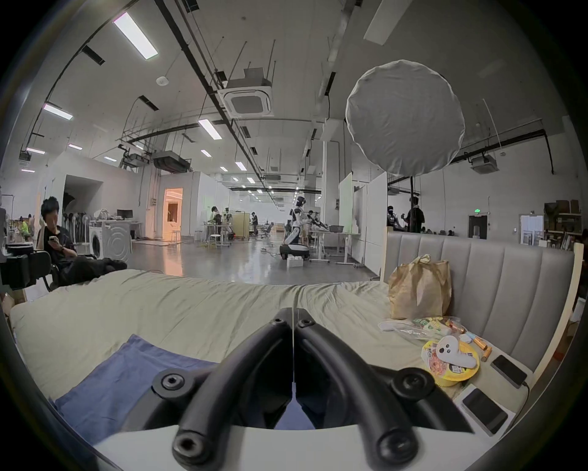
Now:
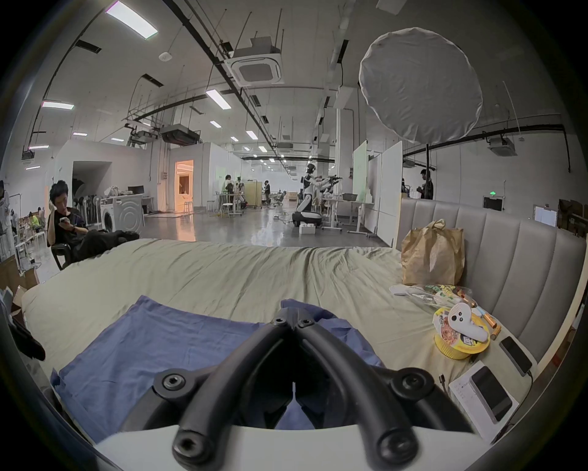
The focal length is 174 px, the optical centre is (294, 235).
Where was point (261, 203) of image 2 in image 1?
[249, 234]
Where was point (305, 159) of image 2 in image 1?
[292, 191]
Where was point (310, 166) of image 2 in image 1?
[300, 199]
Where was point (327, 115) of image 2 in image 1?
[314, 147]
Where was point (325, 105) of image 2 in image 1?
[312, 137]
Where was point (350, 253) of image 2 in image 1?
[338, 290]
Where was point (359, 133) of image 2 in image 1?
[345, 164]
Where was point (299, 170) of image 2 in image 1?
[287, 201]
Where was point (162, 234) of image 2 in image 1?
[149, 263]
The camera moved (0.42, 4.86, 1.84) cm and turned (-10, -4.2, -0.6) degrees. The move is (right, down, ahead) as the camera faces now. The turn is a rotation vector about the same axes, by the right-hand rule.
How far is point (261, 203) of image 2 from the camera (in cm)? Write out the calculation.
Same point in image 1: (249, 234)
Lens distortion: small
With the camera's turn undone = (249, 234) rotated by (10, 4.2, 0.6) degrees = (262, 203)
Parallax in x = 262 - 261 = 1 px, too small to triangulate
Depth by eye: about 713.7 cm
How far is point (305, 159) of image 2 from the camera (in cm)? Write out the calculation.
Same point in image 1: (292, 191)
Lens distortion: small
With the camera's turn undone = (292, 191) rotated by (10, 4.2, 0.6) degrees = (306, 157)
Parallax in y = 157 - 159 = -2 px, too small to triangulate
Depth by eye: about 669.1 cm
